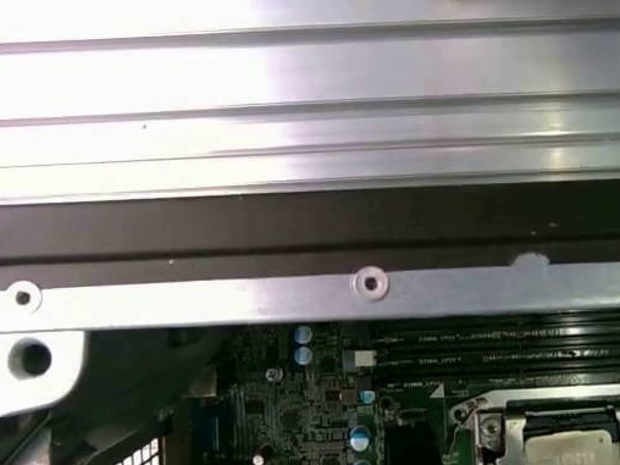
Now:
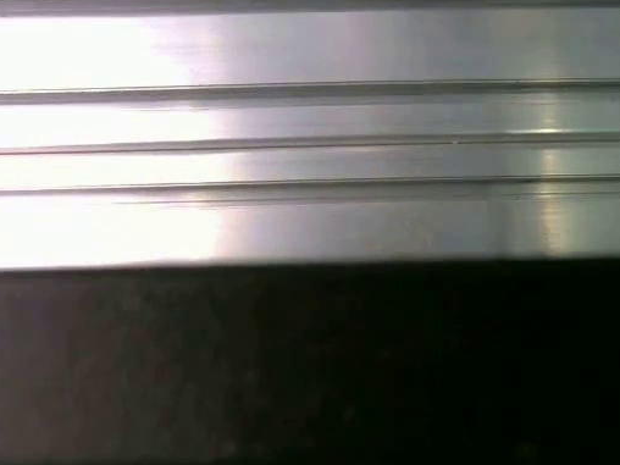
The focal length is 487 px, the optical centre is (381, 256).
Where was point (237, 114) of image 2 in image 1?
[431, 119]
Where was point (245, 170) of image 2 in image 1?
[438, 164]
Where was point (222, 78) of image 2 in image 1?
[419, 91]
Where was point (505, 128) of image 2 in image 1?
out of view
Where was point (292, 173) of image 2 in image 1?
[475, 166]
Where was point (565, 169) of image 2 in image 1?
out of view
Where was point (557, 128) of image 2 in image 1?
out of view
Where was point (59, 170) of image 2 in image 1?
[287, 167]
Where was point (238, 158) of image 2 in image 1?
[432, 154]
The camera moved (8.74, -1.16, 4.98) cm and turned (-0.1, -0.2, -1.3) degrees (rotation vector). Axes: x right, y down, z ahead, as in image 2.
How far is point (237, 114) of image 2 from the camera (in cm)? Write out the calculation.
In image 1: (431, 119)
Lens distortion: small
Without the rotation = (431, 119) rotated by (0.1, 0.2, 1.3) degrees = (436, 119)
Shift in x = 436 - 237 = 199 px
Pixels from centre = 436 - 381 = 55 px
Depth = (focal length * move right - pixels from centre * move ahead) / shift = (487 * 8.74 - 55 * 4.98) / 199 = (4256.38 - 273.9) / 199 = 3982.48 / 199 = 20.0 cm
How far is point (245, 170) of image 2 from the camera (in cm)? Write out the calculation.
In image 1: (438, 164)
Lens distortion: small
Without the rotation = (438, 164) rotated by (0.1, 0.2, 1.3) degrees = (442, 164)
Shift in x = 442 - 245 = 197 px
Pixels from centre = 442 - 381 = 61 px
Depth = (focal length * move right - pixels from centre * move ahead) / shift = (487 * 8.74 - 61 * 4.98) / 197 = (4256.38 - 303.78) / 197 = 3952.6 / 197 = 20.1 cm
